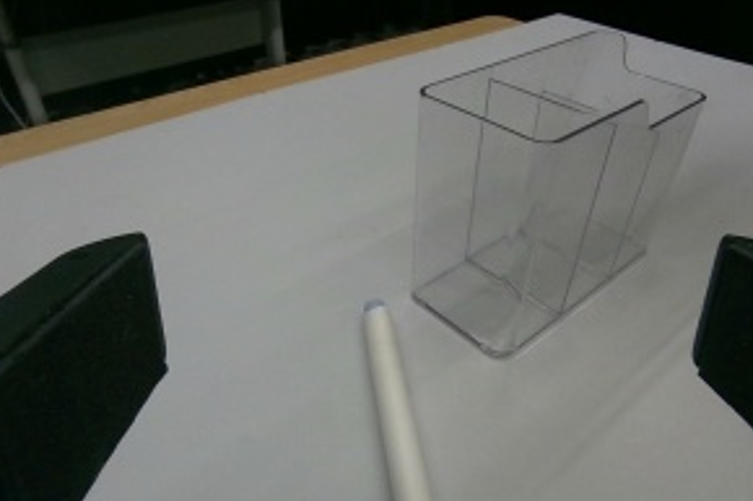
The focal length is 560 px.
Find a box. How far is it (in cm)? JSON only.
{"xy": [549, 188], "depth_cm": 19.4}
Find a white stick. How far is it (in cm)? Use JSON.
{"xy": [401, 447], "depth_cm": 19.7}
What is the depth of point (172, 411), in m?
0.221
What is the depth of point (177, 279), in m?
0.286
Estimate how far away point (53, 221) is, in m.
0.324
